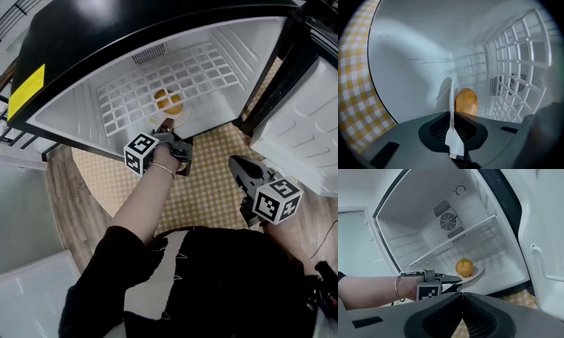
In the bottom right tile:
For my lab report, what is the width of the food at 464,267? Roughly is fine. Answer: 71 mm.
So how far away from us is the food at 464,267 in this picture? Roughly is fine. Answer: 348 mm.
